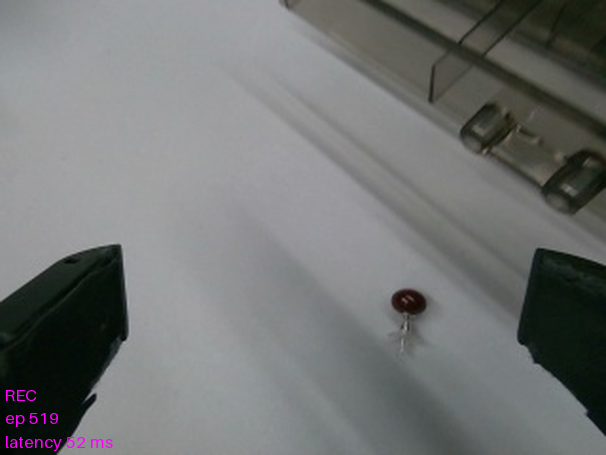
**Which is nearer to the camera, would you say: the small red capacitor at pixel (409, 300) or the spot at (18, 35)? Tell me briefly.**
It's the small red capacitor at pixel (409, 300).

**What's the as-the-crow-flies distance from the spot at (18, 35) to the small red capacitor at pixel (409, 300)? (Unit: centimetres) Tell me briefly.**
Roughly 28.9 centimetres.

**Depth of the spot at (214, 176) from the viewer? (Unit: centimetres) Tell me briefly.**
Estimated at 18.1 centimetres.

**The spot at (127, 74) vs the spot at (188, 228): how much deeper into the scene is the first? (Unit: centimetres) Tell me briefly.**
Roughly 4.4 centimetres farther from the camera.

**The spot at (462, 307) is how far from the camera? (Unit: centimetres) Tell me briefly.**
Looks like 14.0 centimetres.

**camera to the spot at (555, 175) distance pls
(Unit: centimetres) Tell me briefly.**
Depth: 10.2 centimetres.

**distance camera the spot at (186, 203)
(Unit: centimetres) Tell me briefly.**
The depth is 17.8 centimetres.

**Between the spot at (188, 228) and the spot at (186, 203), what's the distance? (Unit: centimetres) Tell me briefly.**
roughly 1.2 centimetres

